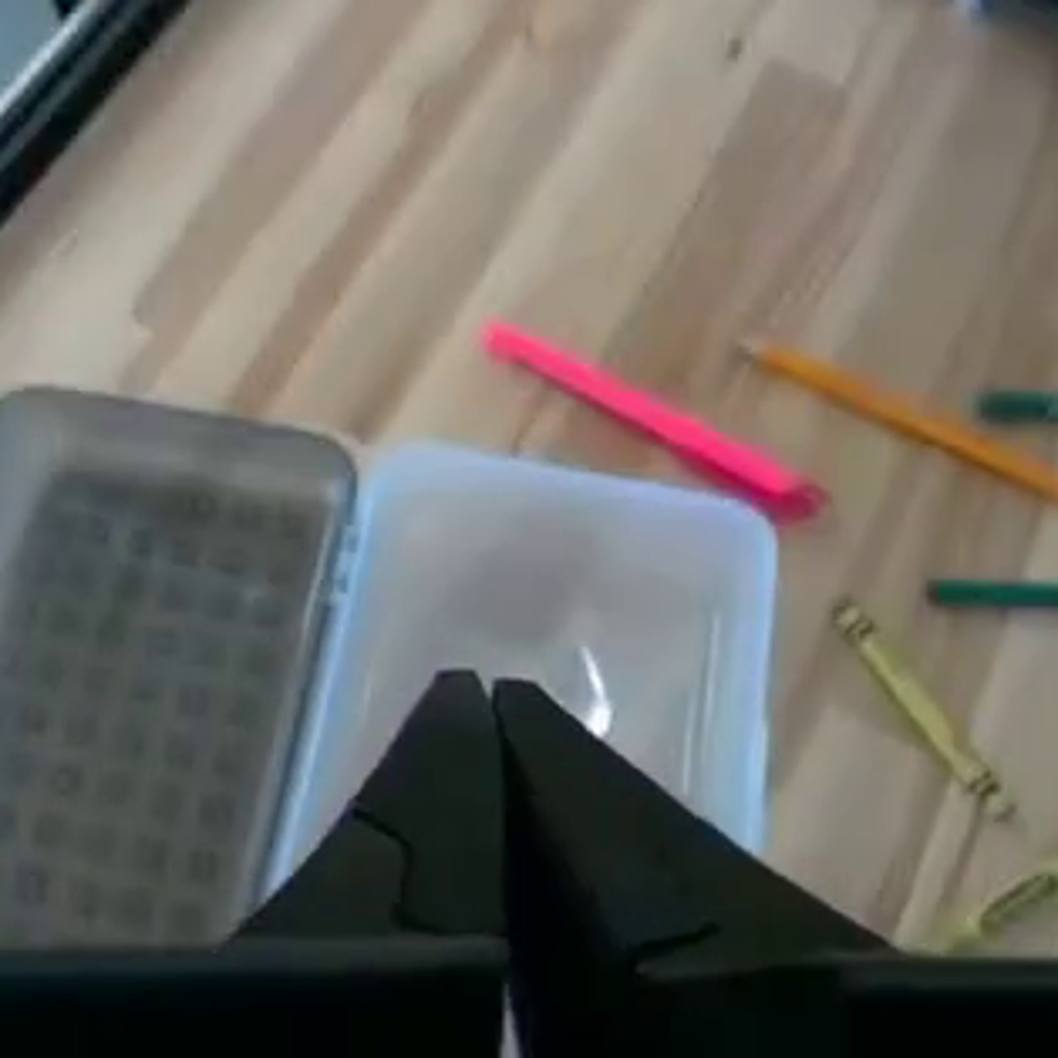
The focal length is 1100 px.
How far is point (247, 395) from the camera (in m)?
0.41
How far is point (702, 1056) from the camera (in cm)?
5.2
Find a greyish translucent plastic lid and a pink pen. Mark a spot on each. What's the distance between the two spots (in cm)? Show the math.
Greyish translucent plastic lid: at (58, 769), depth ≈ 35.3 cm
Pink pen: at (732, 466), depth ≈ 38.3 cm
Offset across the image ≈ 24.8 cm
Depth offset = 38.3 - 35.3 = 3.0 cm
Straight-line distance = sqrt(offset across the image^2 + depth offset^2) = sqrt(24.8^2 + 3.0^2) = 25.0 cm
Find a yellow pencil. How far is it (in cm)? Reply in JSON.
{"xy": [830, 382], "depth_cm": 39.9}
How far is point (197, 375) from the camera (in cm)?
41.2
